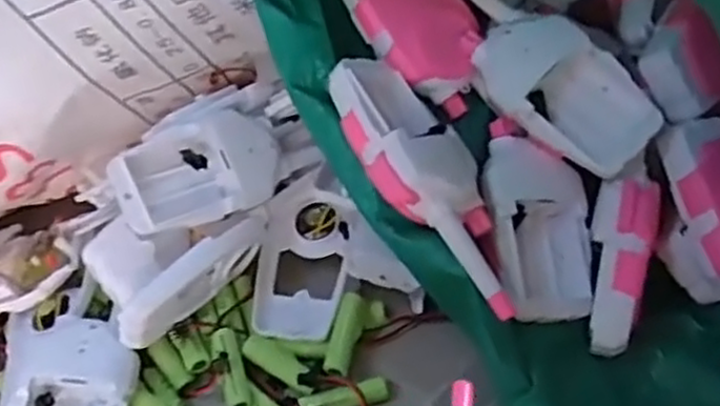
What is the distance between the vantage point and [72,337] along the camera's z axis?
0.441 metres

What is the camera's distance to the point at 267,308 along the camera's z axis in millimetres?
477

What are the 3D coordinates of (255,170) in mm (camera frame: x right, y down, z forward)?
(-65, -20, 474)

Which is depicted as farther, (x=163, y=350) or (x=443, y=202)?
(x=163, y=350)

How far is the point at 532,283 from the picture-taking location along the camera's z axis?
0.436 m

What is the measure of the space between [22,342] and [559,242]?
1.083 feet

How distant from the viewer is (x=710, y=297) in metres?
0.436

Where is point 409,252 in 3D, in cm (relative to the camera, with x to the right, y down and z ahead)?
(2.8, 2.8, 42.7)

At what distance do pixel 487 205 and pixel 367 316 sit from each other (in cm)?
10.7

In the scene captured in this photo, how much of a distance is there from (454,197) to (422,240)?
0.103ft

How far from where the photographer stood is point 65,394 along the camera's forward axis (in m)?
0.433

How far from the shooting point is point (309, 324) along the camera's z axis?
0.469 meters

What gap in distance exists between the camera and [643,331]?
45.3 cm

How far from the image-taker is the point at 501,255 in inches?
16.97

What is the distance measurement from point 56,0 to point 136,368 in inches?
8.79

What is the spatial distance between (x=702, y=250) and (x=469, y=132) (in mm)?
153

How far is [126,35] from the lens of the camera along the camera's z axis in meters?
0.460

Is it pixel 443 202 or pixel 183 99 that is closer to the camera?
pixel 443 202

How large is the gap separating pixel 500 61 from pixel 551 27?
3.5cm

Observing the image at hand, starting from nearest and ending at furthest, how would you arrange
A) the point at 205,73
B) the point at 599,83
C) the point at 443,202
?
the point at 443,202 → the point at 599,83 → the point at 205,73

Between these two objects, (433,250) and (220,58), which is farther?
(220,58)

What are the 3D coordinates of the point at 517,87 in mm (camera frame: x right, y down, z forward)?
(92, -67, 436)

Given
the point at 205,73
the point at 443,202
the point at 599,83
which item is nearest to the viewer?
the point at 443,202
